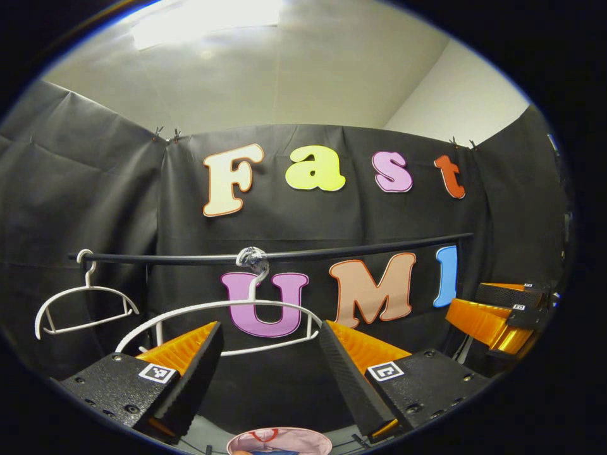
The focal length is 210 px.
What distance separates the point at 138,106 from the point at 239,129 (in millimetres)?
1514

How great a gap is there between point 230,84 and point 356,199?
63.59 inches

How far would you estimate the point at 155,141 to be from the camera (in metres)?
0.686

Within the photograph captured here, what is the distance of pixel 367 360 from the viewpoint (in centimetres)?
8.7

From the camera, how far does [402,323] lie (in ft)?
1.876

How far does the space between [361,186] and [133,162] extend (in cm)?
91.1

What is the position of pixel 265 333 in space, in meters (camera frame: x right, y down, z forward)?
(-0.108, 0.384, 0.550)

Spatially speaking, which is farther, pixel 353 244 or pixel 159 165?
pixel 159 165

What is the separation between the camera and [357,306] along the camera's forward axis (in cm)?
57.3

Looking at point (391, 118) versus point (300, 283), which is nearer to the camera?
point (300, 283)

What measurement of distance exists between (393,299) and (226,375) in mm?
644

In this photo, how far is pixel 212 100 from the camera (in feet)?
4.445

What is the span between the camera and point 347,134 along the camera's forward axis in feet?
2.741

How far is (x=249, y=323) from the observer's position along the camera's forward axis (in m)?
0.559

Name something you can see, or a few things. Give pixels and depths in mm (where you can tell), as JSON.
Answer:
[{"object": "black rail", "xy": [348, 251], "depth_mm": 306}, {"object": "pink hamper", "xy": [280, 442]}]

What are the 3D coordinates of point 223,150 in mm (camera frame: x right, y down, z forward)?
(-339, -389, 780)

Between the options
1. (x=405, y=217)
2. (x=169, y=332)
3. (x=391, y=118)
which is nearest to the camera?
(x=169, y=332)

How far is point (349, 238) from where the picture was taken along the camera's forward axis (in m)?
0.656
